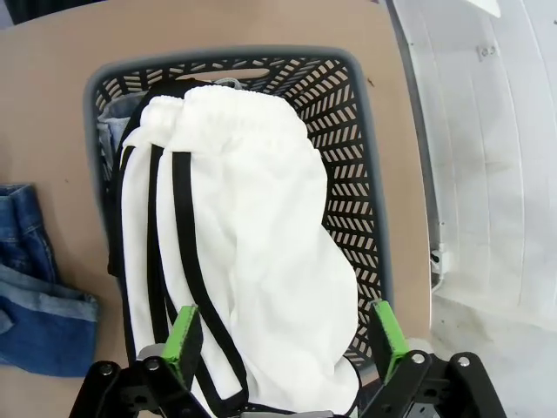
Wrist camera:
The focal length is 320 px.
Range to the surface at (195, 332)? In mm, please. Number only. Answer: 123
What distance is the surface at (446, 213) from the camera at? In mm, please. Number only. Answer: 1534
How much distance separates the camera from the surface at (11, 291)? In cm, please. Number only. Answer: 22
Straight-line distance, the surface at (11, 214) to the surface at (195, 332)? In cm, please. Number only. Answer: 26
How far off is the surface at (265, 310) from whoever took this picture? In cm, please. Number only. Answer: 19
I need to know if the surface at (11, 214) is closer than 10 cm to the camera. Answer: No
